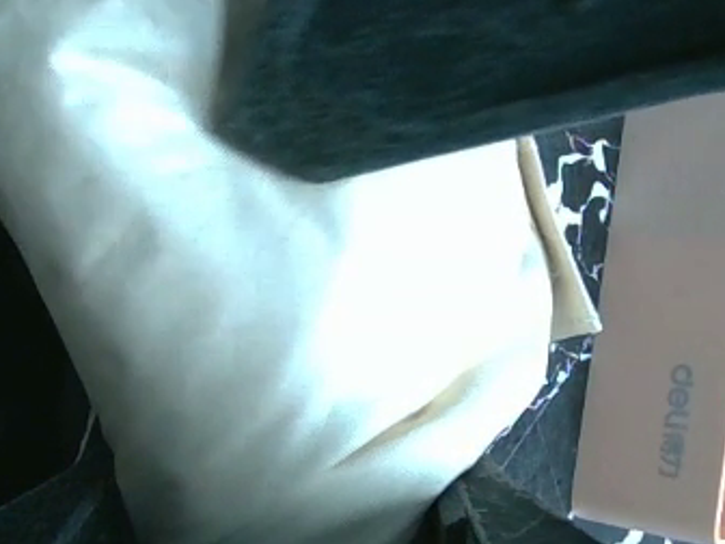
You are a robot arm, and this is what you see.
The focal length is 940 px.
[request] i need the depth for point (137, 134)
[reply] 9.1 cm from the camera.
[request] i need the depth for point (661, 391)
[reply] 26.2 cm from the camera.
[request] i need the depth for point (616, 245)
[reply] 28.1 cm from the camera.
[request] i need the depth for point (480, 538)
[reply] 8.8 cm from the camera.
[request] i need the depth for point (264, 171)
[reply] 9.6 cm from the camera.
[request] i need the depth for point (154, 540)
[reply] 10.6 cm from the camera.
